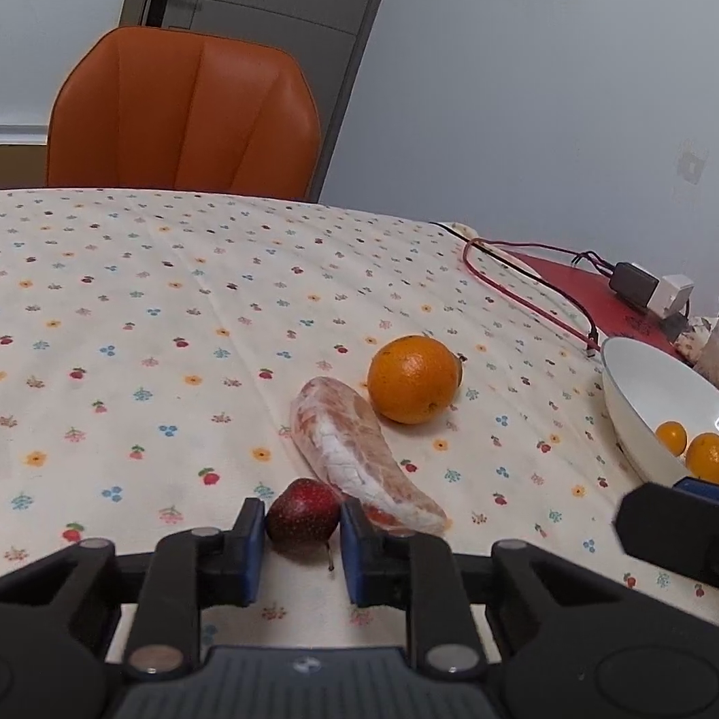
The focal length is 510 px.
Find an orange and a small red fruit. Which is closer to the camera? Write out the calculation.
Orange: pixel (412, 380), depth ≈ 22.4 cm
Small red fruit: pixel (303, 520), depth ≈ 14.7 cm
Depths: 14.7 < 22.4
Closer: small red fruit
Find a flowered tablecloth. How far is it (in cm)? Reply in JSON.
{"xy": [40, 318], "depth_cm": 23.4}
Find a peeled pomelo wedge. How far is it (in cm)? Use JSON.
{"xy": [360, 457], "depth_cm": 18.7}
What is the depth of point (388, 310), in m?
0.328
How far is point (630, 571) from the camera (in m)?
0.199
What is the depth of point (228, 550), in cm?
10.8
